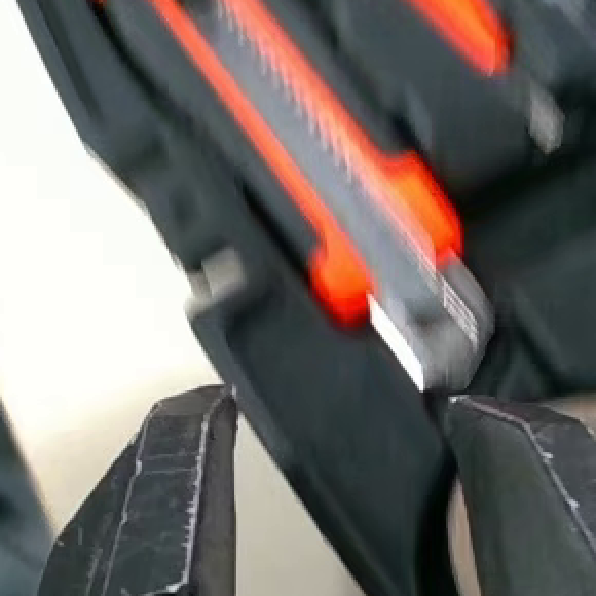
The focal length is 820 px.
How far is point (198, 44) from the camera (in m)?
0.163
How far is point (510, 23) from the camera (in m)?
0.160
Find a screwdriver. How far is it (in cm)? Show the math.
Location: (366, 216)
Opposite edges: (236, 165), (347, 80)
Apparent size = √((347 − 236)² + (165 − 80)²) = 140 px
True size ≈ 2.7 cm
Distance = focal length × true size ÷ apparent size = 820 × 2.7 ÷ 140 = 15.8 cm
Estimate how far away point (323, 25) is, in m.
0.163
